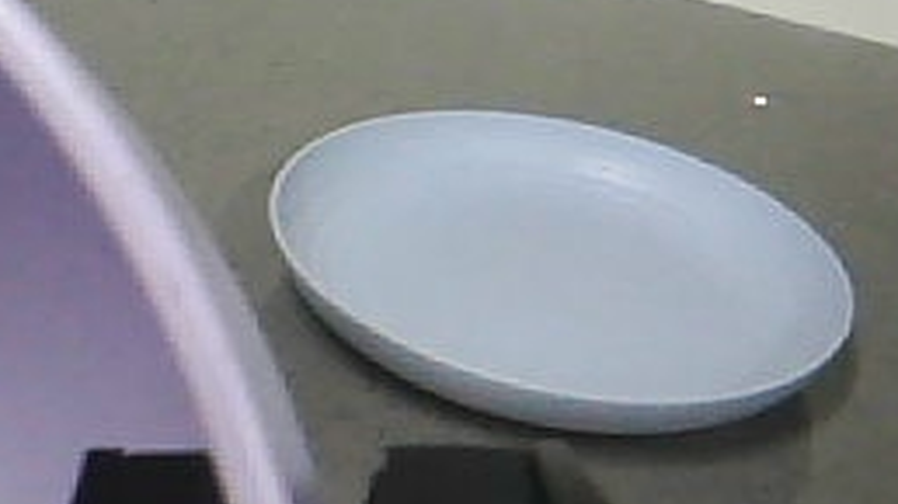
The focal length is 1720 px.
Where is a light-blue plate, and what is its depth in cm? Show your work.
Pixel: (551, 272)
Edge pixels: (274, 217), (848, 332)
Size in pixels = √((848 - 274)² + (332 - 217)²) = 585 px
Physical size ≈ 21.6 cm
Depth = focal length × physical size / size in pixels = 1720 × 21.6 / 585 = 63.5 cm
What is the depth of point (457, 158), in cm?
74.6
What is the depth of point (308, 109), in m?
0.819
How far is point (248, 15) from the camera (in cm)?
92.7
